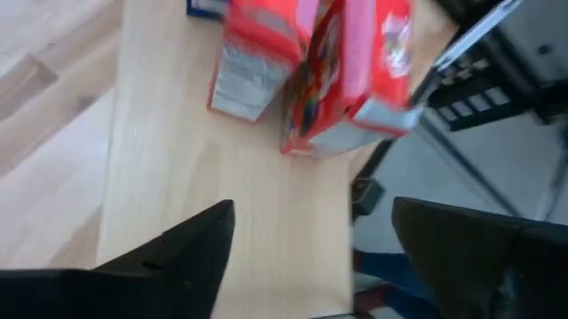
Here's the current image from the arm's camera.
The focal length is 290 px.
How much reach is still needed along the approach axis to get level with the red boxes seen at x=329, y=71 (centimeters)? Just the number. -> 7.3
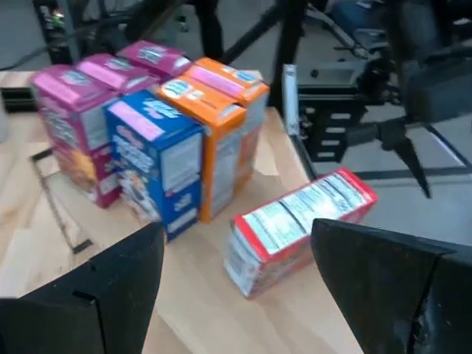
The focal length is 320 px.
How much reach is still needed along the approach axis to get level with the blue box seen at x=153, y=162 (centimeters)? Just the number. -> 13.4
